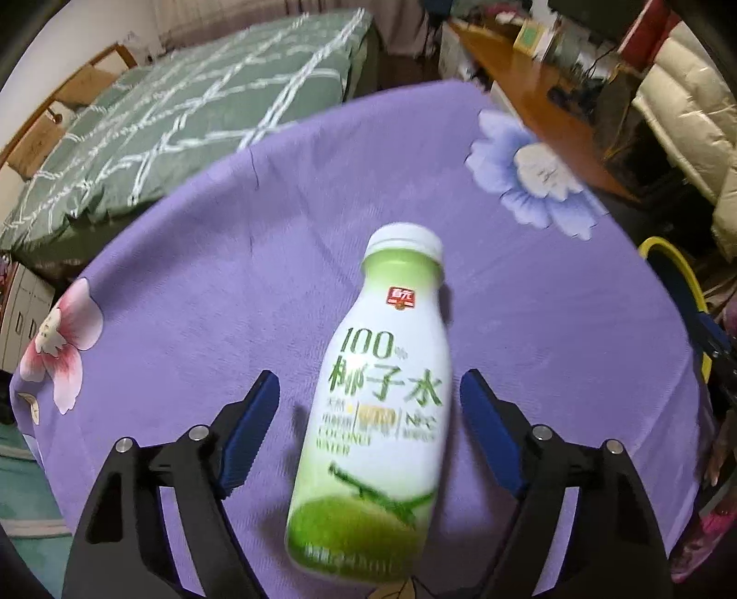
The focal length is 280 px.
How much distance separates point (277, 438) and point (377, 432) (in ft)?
0.232

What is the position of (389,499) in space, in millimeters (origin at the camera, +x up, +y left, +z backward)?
(-56, -7, -67)

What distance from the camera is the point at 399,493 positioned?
68mm

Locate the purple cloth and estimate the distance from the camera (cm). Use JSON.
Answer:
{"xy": [193, 295], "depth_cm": 15.2}

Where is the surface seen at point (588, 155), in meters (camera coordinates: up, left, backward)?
(0.360, -0.543, -0.456)

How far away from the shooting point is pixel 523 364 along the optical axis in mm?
133

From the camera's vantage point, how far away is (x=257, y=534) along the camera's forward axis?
0.338 feet

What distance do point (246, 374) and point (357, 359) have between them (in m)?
0.074

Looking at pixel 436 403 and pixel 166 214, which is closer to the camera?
pixel 436 403

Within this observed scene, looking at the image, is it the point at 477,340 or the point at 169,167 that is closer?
the point at 477,340

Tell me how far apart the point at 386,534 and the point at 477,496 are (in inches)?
3.01

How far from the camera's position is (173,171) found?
45.0 cm

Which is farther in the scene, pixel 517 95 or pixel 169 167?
pixel 517 95

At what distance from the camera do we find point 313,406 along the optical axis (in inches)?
3.75

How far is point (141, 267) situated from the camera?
14.9 centimetres

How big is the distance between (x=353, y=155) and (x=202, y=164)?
44.3 centimetres

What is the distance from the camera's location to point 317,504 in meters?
0.068

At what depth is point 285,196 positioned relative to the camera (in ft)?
0.549
